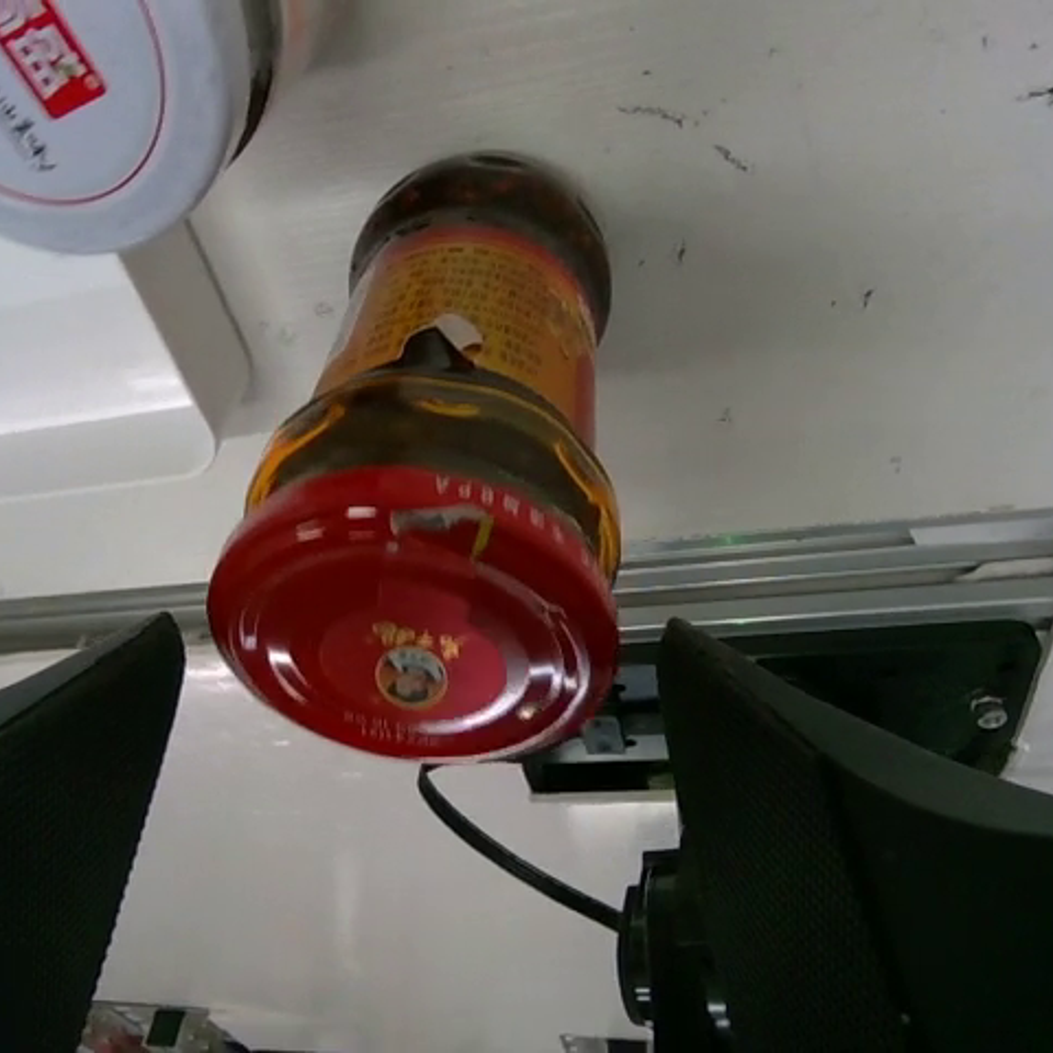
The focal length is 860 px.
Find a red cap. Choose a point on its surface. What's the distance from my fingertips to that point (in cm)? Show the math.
Where the fingertips would meet: at (418, 635), depth ≈ 14.9 cm
Red cap: at (417, 613), depth ≈ 12.7 cm
Forward = object depth - fingertip depth = 12.7 - 14.9 = -2.2 cm
Right of the fingertips ≈ 0.1 cm
Down from the fingertips ≈ -0.6 cm
Total distance = √(forward² + right² + down²) = √((-2.2)² + 0.1² + (-0.6)²) = 2.3 cm
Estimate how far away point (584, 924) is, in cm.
53.4
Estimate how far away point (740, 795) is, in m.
0.104
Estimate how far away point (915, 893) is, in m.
0.064
